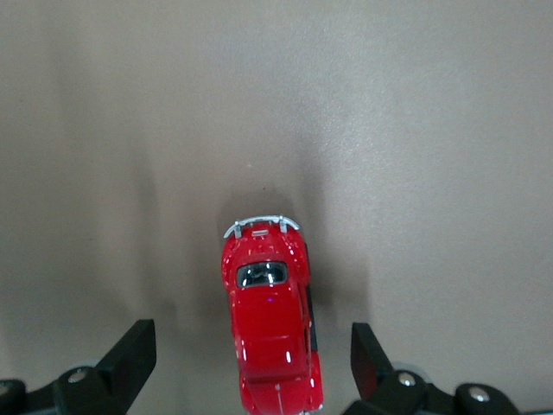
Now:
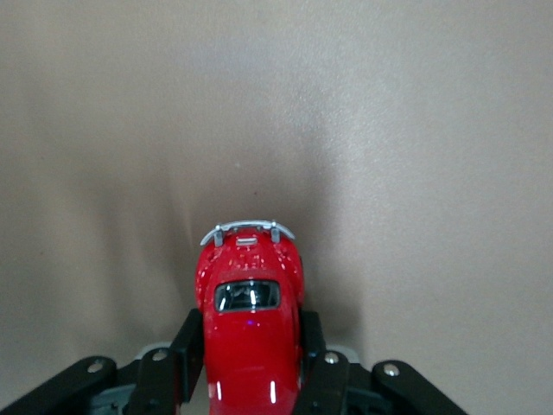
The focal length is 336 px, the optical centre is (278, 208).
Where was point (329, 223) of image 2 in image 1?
[326, 213]
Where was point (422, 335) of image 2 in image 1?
[406, 308]
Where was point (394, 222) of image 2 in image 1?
[380, 212]
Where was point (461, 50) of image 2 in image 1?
[433, 68]
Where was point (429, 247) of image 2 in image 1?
[410, 233]
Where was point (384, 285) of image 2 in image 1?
[372, 265]
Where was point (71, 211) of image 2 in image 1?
[114, 205]
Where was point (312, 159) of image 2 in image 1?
[310, 160]
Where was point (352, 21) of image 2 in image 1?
[341, 46]
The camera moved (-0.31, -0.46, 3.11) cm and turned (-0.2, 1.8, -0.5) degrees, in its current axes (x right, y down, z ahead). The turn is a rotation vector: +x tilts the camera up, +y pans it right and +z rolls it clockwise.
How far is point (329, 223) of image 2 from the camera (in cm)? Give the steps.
Match in image 1: (326, 213)
Lens distortion: small
With the camera's turn undone = (326, 213) rotated by (0.2, -1.8, 0.5) degrees = (315, 212)
Shift in x = 315 − 329 = -14 px
Pixels from centre = 315 − 278 = 37 px
Depth = (focal length × move right − pixels from centre × move ahead) / shift = (336 × (-0.31) − 37 × 3.11) / (-14) = (-104.16 − 115.07) / (-14) = -219.23 / (-14) = 15.7 cm
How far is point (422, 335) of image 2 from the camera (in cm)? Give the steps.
Match in image 1: (406, 308)
Lens distortion: small
With the camera's turn undone = (406, 308) rotated by (0.2, -1.8, 0.5) degrees = (393, 307)
Shift in x = 393 − 422 = -29 px
Pixels from centre = 393 − 278 = 115 px
Depth = (focal length × move right − pixels from centre × move ahead) / shift = (336 × (-0.31) − 115 × 3.11) / (-29) = (-104.16 − 357.65) / (-29) = -461.81 / (-29) = 15.9 cm
